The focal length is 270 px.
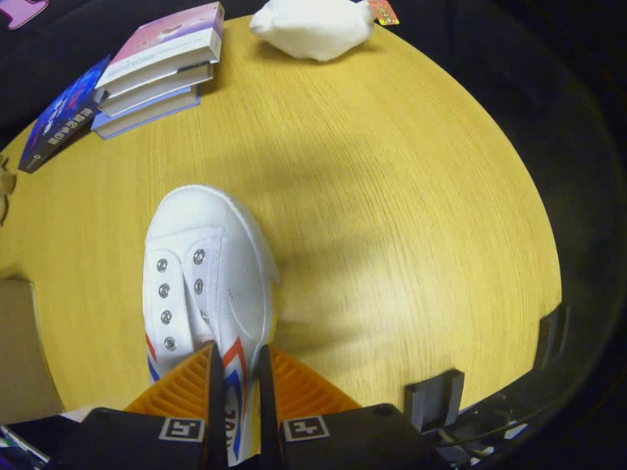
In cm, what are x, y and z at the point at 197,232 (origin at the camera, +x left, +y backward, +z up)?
(6.5, -14.1, 0.2)

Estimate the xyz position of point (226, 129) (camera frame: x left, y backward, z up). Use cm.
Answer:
(9.1, -26.8, 13.9)

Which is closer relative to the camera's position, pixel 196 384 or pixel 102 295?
pixel 196 384

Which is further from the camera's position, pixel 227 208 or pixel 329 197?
pixel 329 197

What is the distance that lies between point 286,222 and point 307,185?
0.148 feet

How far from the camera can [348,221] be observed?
0.234m

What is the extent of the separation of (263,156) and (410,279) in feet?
0.629

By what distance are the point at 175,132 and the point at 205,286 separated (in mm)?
253

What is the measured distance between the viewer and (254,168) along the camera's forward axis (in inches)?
9.95

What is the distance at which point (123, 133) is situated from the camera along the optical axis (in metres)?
0.282

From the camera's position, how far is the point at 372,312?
213 mm

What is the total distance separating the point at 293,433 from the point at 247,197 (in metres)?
0.225

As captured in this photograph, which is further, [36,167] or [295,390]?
[36,167]

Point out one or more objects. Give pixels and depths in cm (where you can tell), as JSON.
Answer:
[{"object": "white canvas sneaker", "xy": [205, 282], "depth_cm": 13.0}, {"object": "white plush toy", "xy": [314, 23]}, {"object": "round wooden table", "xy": [367, 209], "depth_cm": 23.5}]

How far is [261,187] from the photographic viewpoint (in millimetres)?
247

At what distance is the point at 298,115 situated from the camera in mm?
266

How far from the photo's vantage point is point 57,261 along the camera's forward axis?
0.240 m

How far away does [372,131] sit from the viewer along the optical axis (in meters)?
0.255
